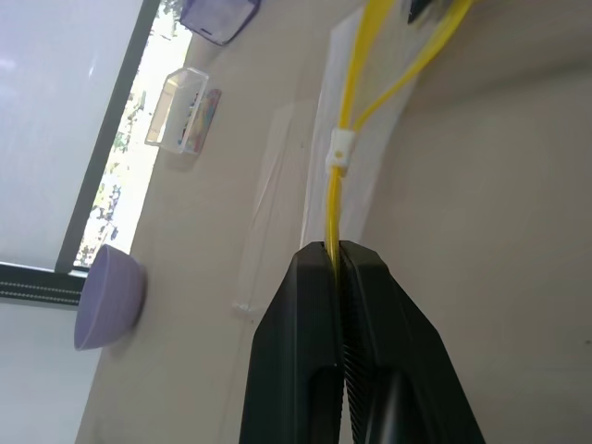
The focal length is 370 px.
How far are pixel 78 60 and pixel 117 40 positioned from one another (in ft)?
0.288

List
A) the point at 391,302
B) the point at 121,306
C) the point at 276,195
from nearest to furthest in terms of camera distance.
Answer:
1. the point at 391,302
2. the point at 276,195
3. the point at 121,306

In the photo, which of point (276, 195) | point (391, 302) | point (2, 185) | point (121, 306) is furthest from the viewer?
point (2, 185)

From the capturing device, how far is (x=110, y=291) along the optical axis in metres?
0.403

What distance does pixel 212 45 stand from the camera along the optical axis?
47.0 centimetres

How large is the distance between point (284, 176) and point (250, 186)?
48 mm

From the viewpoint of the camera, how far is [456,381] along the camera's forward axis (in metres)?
0.061

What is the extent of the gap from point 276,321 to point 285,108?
24.0 cm

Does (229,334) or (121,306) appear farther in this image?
(121,306)

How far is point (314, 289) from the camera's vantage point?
7.1 cm

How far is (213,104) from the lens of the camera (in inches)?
16.15

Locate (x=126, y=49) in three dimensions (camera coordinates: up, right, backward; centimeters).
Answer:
(36.2, -34.6, -73.4)

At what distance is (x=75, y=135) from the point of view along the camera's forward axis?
70.3 centimetres

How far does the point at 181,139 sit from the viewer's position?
42.5 cm

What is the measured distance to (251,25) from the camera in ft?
1.273

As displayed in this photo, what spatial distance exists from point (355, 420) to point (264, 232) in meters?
0.195

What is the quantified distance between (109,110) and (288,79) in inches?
23.10

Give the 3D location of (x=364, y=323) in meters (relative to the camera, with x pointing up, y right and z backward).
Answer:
(-0.017, 0.012, -0.065)

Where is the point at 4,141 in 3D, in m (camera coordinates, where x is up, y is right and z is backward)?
(0.156, -0.528, -0.650)

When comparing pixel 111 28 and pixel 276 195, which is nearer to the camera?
pixel 276 195

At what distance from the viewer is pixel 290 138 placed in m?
0.264

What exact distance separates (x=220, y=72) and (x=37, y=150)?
471mm

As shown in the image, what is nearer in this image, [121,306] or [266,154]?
[266,154]
